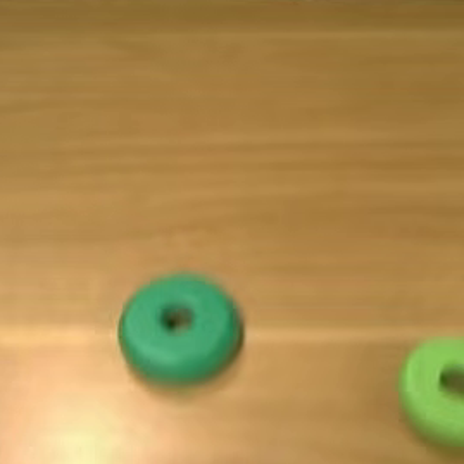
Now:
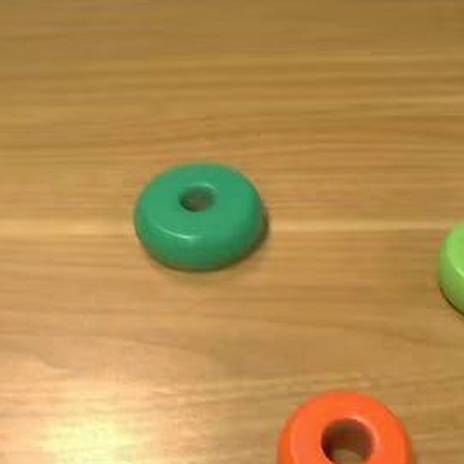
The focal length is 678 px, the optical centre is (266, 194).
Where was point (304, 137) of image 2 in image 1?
[280, 230]
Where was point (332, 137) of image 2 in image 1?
[306, 231]
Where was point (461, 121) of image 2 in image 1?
[429, 213]
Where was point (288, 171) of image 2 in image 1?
[264, 271]
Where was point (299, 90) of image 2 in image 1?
[277, 174]
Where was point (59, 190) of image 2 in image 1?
[47, 290]
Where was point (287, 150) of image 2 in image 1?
[263, 247]
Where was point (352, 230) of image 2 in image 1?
[321, 339]
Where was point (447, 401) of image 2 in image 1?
out of view
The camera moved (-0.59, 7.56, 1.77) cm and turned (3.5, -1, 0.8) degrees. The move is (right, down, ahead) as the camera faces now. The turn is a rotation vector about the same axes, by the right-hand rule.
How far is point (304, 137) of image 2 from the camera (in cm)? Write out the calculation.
Match in image 1: (280, 230)
Lens distortion: small
Corrected for the turn = (280, 230) rotated by (-3.5, 1, -0.8) degrees = (293, 271)
Shift in y = 271 - 137 = 134 px
Pixels from centre = 271 - 194 = 77 px
Depth = (focal length * move down - pixels from centre * move ahead) / shift = (678 * 7.56 - 77 * 1.77) / 134 = (5125.68 - 136.29) / 134 = 4989.39 / 134 = 37.2 cm
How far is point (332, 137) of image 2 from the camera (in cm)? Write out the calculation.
Match in image 1: (306, 231)
Lens distortion: small
Corrected for the turn = (306, 231) rotated by (-3.5, 1, -0.8) degrees = (319, 272)
Shift in y = 272 - 137 = 135 px
Pixels from centre = 272 - 194 = 78 px
Depth = (focal length * move down - pixels from centre * move ahead) / shift = (678 * 7.56 - 78 * 1.77) / 135 = (5125.68 - 138.06) / 135 = 4987.62 / 135 = 36.9 cm
